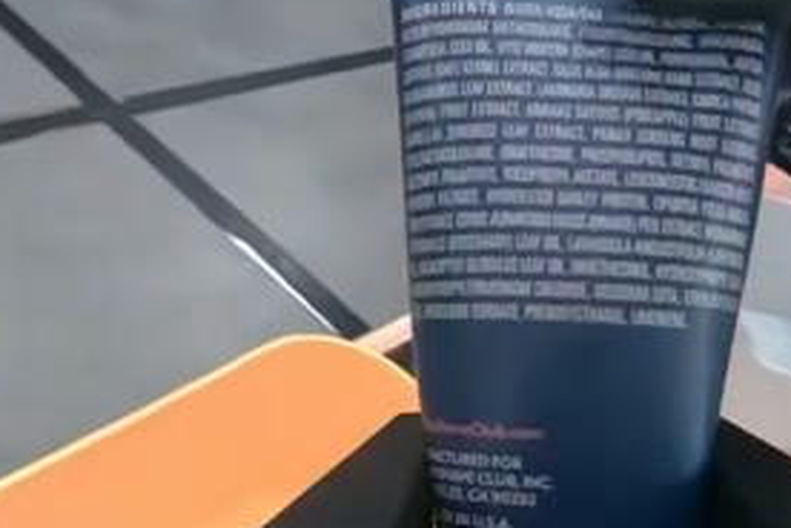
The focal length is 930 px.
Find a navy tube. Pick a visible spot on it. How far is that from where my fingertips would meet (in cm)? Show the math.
Where the fingertips would meet: pixel (558, 439), depth ~ 11.0 cm
Navy tube: pixel (586, 104), depth ~ 8.6 cm
Ahead = object depth - fingertip depth = 8.6 - 11.0 = -2.4 cm
Right of the fingertips ~ 0.0 cm
Down from the fingertips ~ -3.5 cm
Distance = sqrt(ahead**2 + right**2 + down**2) = sqrt((-2.4)**2 + 0.0**2 + (-3.5)**2) = 4.2 cm
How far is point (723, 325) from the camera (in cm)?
9.1
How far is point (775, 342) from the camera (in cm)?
58.7
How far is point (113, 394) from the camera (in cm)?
146.3
